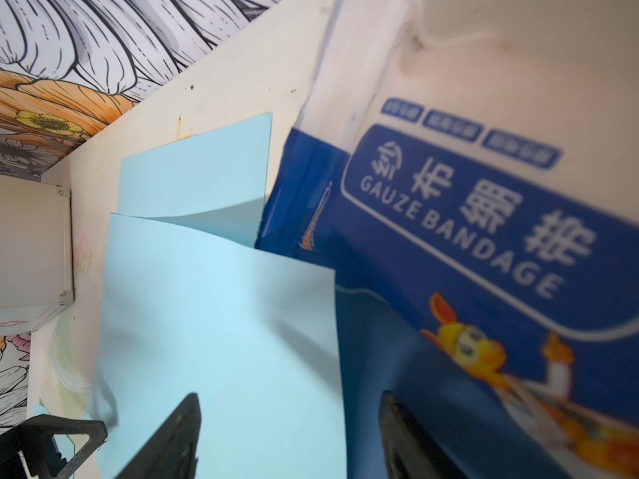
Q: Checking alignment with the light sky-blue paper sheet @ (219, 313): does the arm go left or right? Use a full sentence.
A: Relative to the gripper, the light sky-blue paper sheet @ (219, 313) is on the left.
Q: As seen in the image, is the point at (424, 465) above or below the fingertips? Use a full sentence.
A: In the image, the point at (424, 465) is below the fingertips.
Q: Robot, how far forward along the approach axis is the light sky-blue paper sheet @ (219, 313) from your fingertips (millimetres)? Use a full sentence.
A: In the gripper's forward direction, the gap from the tips to the light sky-blue paper sheet @ (219, 313) measures 70 millimetres.
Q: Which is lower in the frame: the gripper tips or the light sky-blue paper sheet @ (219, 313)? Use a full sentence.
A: The gripper tips are lower in the frame.
